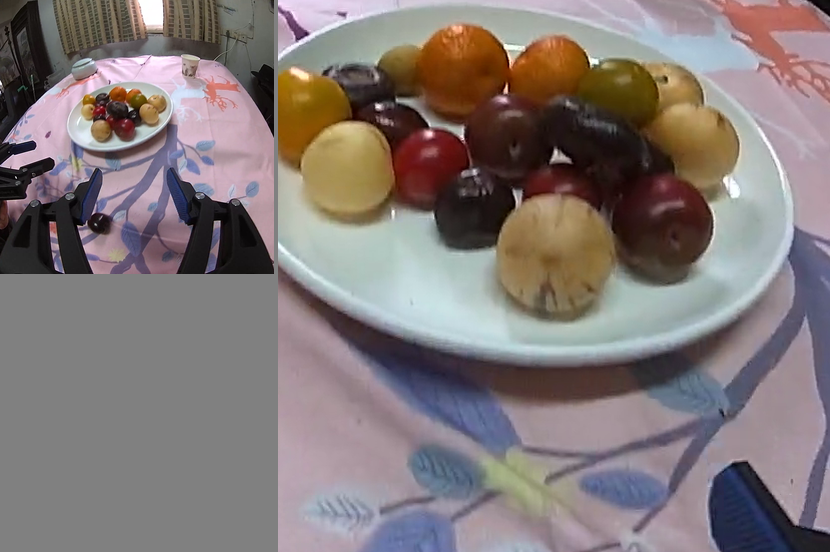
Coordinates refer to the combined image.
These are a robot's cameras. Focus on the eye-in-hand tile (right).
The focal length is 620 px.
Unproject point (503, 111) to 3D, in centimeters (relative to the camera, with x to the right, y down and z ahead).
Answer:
(-2.0, -7.0, 25.6)

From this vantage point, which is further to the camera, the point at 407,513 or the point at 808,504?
the point at 808,504

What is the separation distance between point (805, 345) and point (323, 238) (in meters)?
0.206

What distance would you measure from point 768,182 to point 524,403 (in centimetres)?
16.3

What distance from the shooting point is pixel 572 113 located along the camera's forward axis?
231 millimetres

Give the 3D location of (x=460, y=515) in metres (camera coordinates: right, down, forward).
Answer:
(-0.027, 0.072, 0.175)

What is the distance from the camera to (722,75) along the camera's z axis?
406mm

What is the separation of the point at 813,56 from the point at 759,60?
0.067 meters

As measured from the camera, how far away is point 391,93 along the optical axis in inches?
11.16

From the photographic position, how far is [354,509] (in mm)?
169

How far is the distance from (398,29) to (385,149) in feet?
0.410

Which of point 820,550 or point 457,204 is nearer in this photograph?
point 820,550

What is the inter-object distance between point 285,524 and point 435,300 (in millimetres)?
97

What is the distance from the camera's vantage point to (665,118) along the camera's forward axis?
0.901 feet

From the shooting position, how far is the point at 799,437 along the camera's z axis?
0.220 m

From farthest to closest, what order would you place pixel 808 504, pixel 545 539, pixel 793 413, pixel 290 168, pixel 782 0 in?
pixel 782 0 > pixel 290 168 > pixel 793 413 > pixel 808 504 > pixel 545 539

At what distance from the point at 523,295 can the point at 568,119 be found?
70 mm

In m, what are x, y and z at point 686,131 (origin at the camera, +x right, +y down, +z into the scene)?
(0.061, -0.065, 0.270)

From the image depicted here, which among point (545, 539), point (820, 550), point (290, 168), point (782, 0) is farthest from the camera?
point (782, 0)

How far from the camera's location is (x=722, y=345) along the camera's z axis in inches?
9.60

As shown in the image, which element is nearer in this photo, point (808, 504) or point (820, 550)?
point (820, 550)

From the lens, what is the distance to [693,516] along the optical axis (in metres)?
0.189

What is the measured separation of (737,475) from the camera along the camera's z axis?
0.353ft
